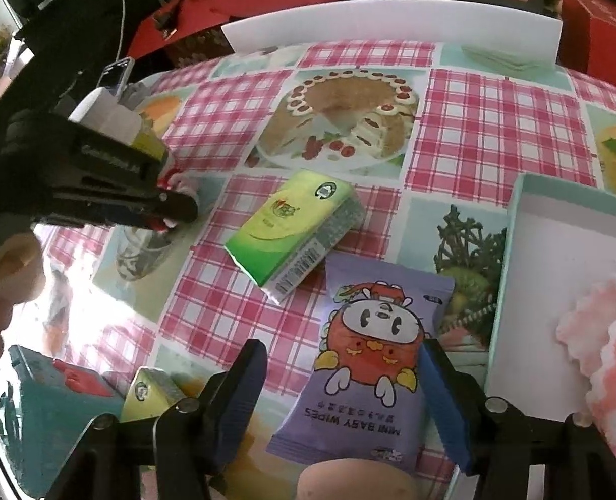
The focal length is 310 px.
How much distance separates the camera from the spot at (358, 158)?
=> Somewhere near 186 mm.
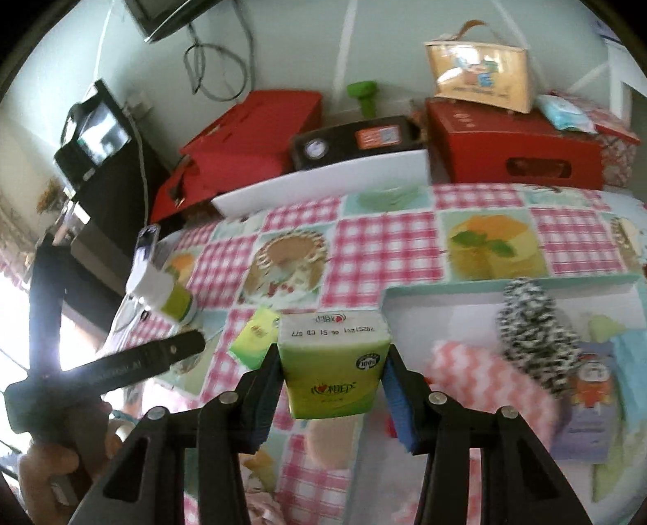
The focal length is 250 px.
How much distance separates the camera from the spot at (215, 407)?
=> Somewhere near 65 mm.
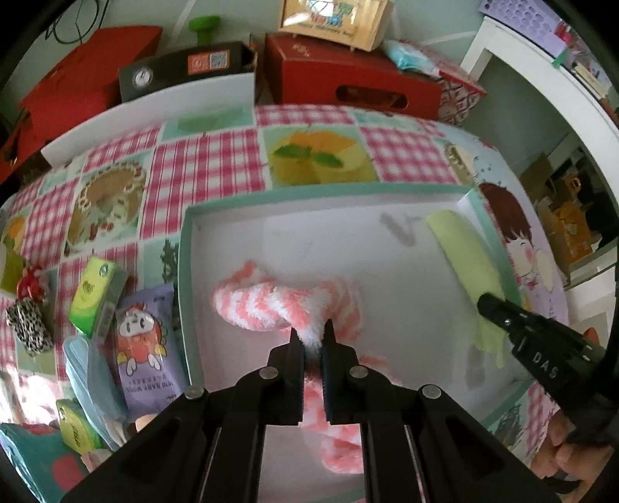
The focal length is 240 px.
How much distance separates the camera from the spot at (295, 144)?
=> Somewhere near 231 mm.
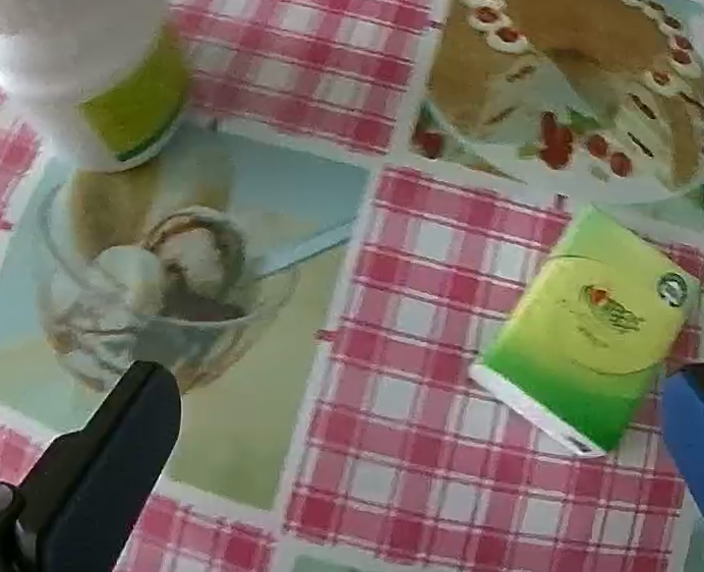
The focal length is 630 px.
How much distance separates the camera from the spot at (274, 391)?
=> Somewhere near 186 mm.
